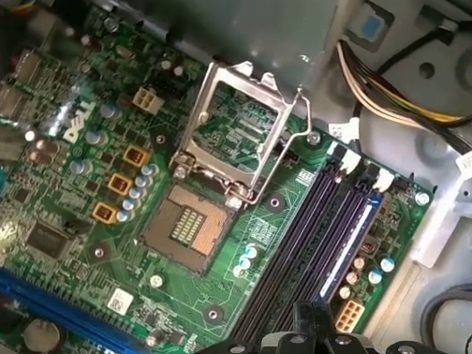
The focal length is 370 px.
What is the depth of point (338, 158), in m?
0.195
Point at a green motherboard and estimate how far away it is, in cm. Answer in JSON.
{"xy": [80, 205], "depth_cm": 21.3}
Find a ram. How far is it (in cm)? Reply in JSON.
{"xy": [355, 242], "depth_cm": 18.5}
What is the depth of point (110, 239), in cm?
21.4
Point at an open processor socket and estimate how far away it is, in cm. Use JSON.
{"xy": [186, 224], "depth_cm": 21.3}
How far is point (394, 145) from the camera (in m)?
0.224
